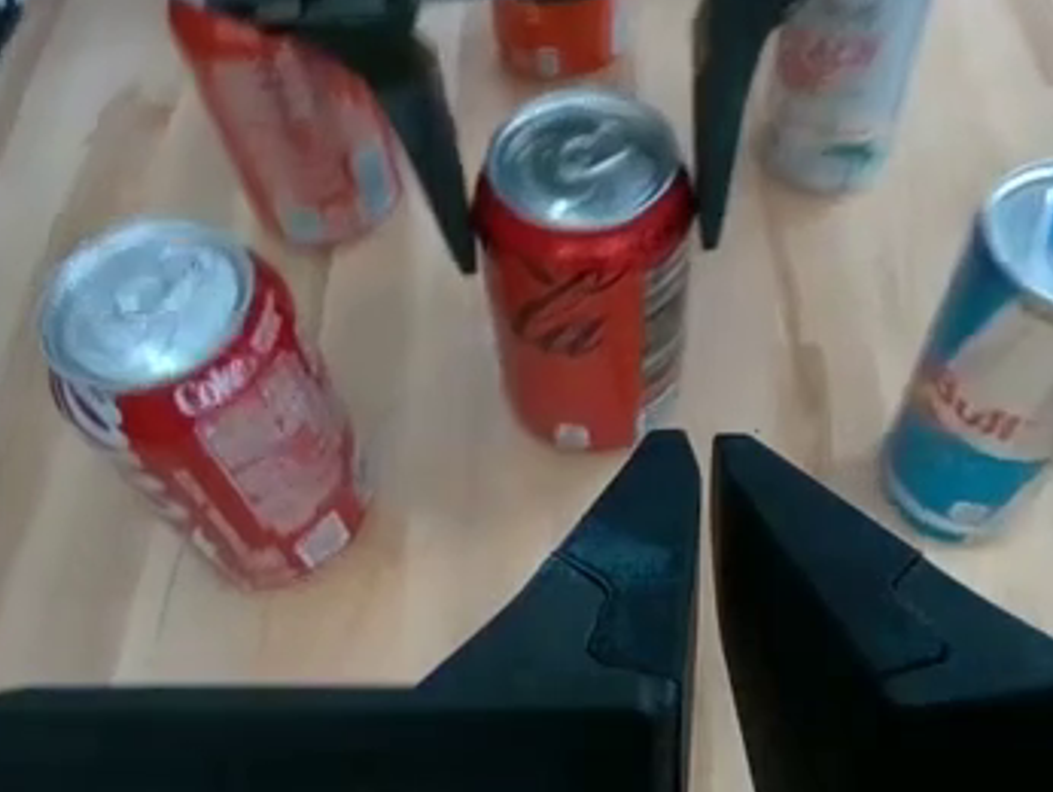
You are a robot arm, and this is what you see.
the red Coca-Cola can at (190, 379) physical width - 5.8 cm.
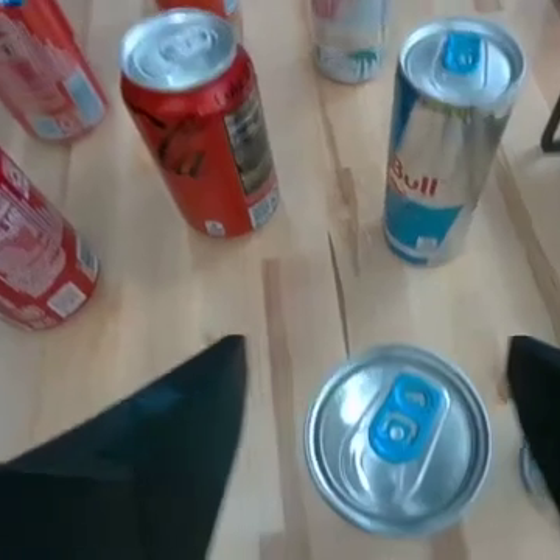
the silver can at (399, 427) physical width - 5.0 cm.
